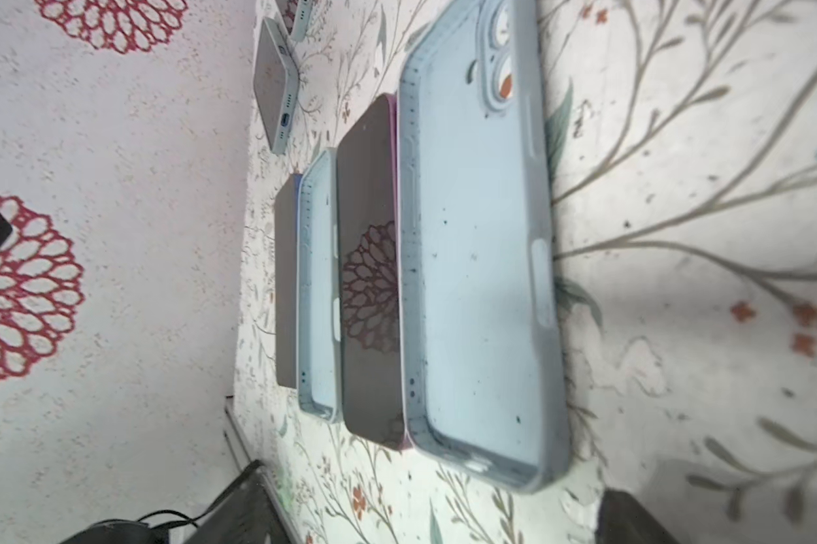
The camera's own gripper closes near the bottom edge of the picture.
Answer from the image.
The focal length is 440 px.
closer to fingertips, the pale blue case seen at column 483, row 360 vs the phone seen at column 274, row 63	The pale blue case.
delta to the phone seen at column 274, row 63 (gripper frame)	140 mm to the left; 63 mm up; 372 mm forward.
